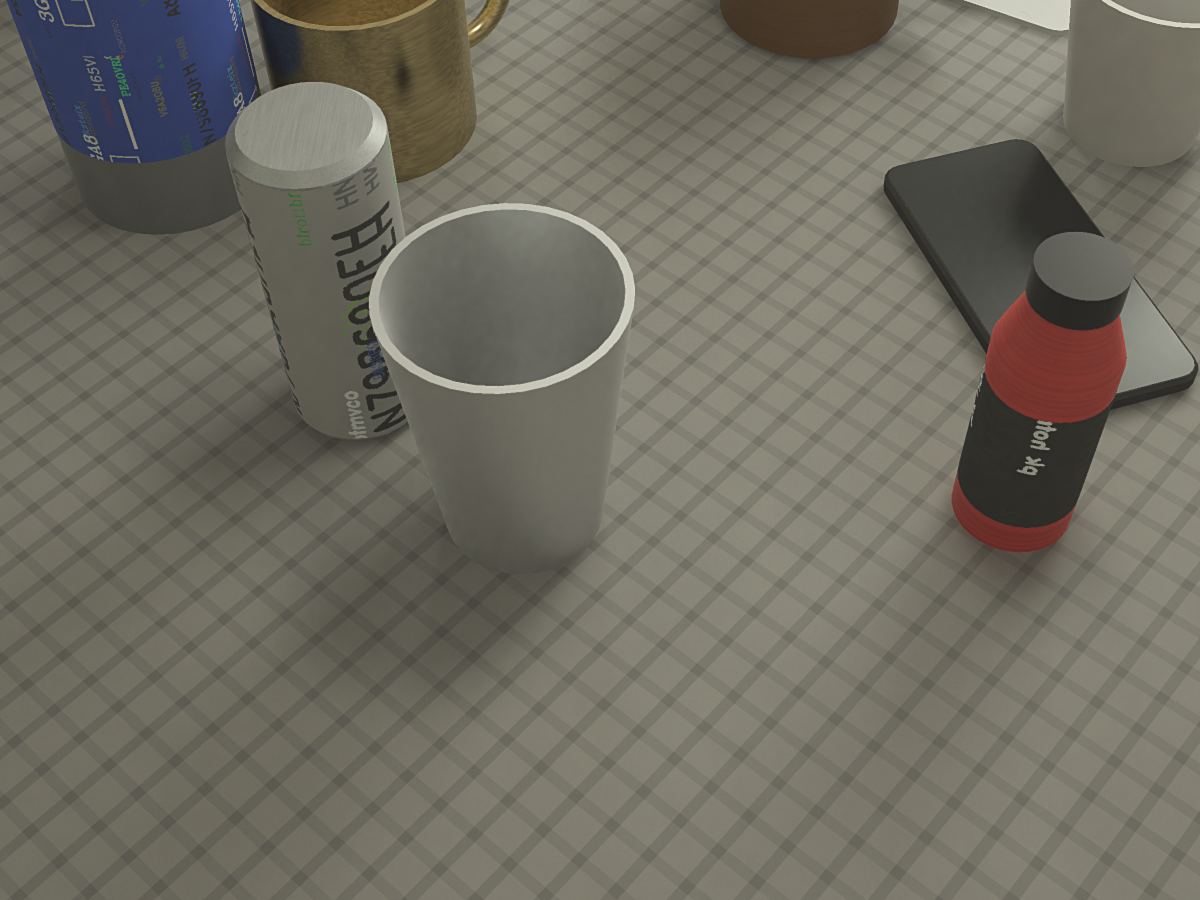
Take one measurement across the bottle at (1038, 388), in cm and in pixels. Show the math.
Actual size ≈ 4.2 cm
Endpoints: (983, 369), (1108, 413)
Size in pixels = √((1108 − 983)² + (413 − 369)²) = 133 px
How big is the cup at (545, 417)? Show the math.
Actual size ≈ 12.6 cm
Endpoints: (468, 208), (591, 539)
Size in pixels = √((591 − 468)² + (539 − 208)²) = 353 px
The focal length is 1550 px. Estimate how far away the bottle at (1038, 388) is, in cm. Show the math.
Depth = focal length × actual size / size in pixels = 1550 × 4.2 / 133 = 48.9 cm
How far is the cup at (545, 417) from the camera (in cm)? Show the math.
Depth = focal length × actual size / size in pixels = 1550 × 12.6 / 353 = 55.3 cm
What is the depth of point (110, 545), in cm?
56.5
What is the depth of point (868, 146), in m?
0.694
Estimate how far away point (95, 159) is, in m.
0.641
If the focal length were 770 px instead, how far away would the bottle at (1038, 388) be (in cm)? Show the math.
Depth = focal length × actual size / size in pixels = 770 × 4.2 / 133 = 24.3 cm
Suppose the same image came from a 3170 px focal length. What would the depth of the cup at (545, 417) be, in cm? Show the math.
Depth = focal length × actual size / size in pixels = 3170 × 12.6 / 353 = 113.2 cm
